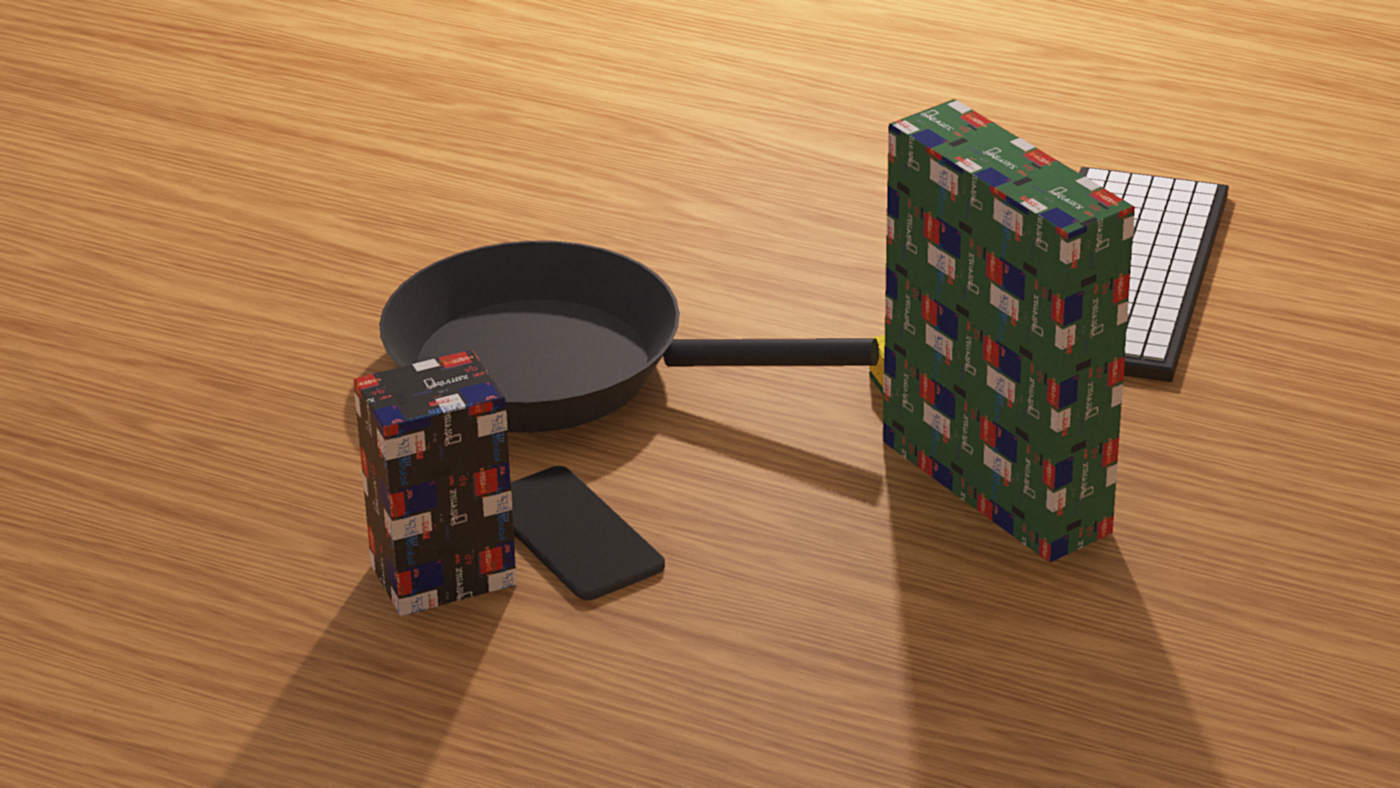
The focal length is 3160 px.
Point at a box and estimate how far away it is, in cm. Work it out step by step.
Location: (1005, 326)
Edge pixels: (1003, 528), (1012, 133)
Size in pixels = sqrt((1012 - 1003)**2 + (528 - 133)**2) = 395 px
Actual size ~ 29.8 cm
Depth = focal length * actual size / size in pixels = 3160 * 29.8 / 395 = 238.4 cm
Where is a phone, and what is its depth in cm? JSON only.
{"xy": [579, 534], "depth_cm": 234.3}
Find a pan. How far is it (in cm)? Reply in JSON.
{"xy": [570, 329], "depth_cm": 258.4}
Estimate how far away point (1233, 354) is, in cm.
254.4
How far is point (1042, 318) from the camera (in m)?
2.218
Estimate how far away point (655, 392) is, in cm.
251.2
